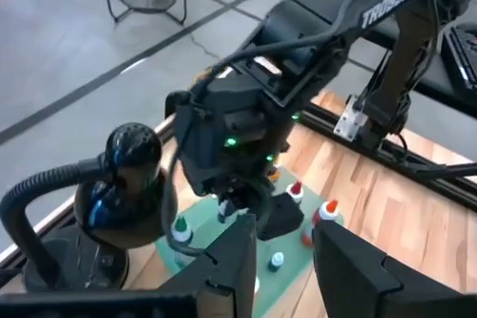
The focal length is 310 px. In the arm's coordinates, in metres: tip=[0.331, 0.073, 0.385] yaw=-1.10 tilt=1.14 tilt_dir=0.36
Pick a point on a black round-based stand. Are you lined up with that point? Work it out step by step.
Black round-based stand: pixel (93, 263)
Going straight down, the gripper lands: below the picture
Offset right in the picture ~ -0.165 m
Offset up in the picture ~ 0.143 m
Picture right, in the arm's axes = (cos(yaw), sin(yaw)) = (cos(-1.10), sin(-1.10)) = (0.454, -0.891)
Picture up, in the arm's axes = (-sin(yaw), cos(yaw)) = (0.891, 0.454)
Move = offset right * picture right + offset up * picture up = -0.165 * (0.454, -0.891) + 0.143 * (0.891, 0.454) = (0.053, 0.212) m
New position = tip + move = (0.331, 0.073) + (0.053, 0.212) = (0.384, 0.285) m
Length of the move = sqrt(0.053**2 + 0.212**2) = 0.219 m
Lined up (within 0.02 m)? 0.219 >= 0.02, so no
